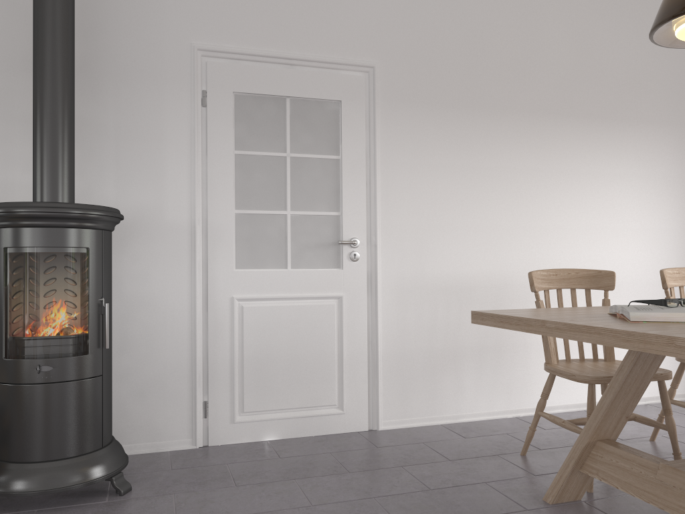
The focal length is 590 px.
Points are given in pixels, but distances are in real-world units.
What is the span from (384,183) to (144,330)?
4.99 feet

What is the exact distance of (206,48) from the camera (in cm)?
309

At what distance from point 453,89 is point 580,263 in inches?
54.1

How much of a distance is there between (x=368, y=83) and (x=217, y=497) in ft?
7.55

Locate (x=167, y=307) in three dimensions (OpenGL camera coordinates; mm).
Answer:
(-888, -256, -3011)

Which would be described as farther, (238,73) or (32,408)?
(238,73)

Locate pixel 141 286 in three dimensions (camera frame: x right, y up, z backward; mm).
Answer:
(-1009, -149, -2976)

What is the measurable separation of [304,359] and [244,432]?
19.1 inches

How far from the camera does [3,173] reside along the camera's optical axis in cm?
280

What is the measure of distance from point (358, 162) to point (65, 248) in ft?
5.36

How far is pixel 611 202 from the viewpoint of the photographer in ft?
12.7

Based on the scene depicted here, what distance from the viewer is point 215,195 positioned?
3.10 meters

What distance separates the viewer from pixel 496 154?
142 inches

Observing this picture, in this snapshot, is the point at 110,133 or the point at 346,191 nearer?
the point at 110,133

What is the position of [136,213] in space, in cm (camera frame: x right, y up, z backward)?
(-104, 22, -298)

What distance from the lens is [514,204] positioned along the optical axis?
3.65 metres

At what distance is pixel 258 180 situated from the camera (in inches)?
126

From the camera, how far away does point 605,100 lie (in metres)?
3.87

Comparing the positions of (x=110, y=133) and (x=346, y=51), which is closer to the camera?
(x=110, y=133)

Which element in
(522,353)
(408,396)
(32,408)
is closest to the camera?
(32,408)

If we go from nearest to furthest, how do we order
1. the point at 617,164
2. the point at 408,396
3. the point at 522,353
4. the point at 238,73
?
the point at 238,73, the point at 408,396, the point at 522,353, the point at 617,164

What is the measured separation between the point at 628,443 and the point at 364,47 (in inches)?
101

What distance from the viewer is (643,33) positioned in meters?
3.98
